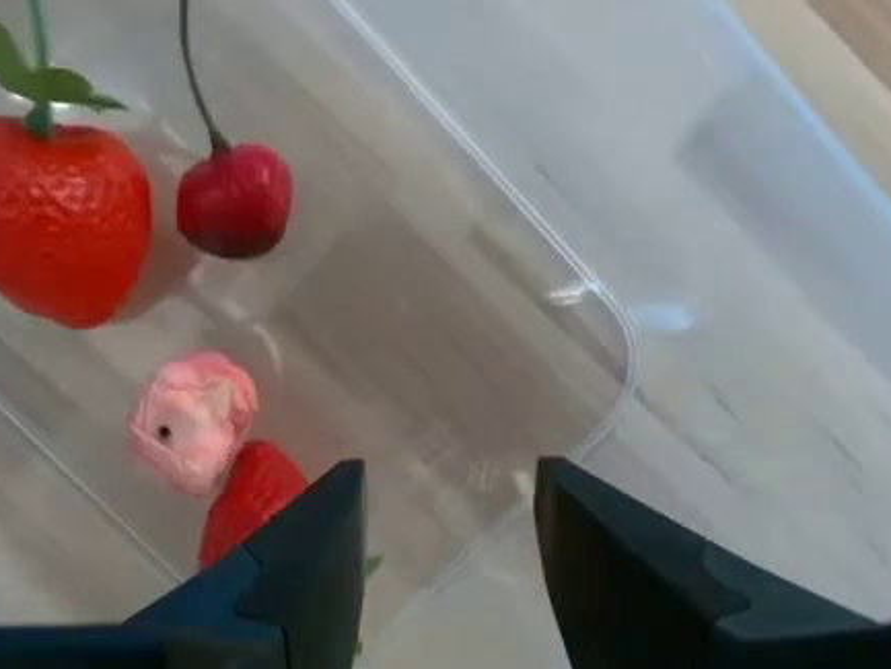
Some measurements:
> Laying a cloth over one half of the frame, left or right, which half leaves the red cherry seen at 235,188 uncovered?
right
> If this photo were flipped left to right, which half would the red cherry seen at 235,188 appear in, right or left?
right
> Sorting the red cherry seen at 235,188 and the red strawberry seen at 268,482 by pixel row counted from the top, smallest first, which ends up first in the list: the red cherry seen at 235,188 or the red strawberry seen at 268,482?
the red cherry
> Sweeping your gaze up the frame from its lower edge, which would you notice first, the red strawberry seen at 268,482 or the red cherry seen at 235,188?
the red strawberry
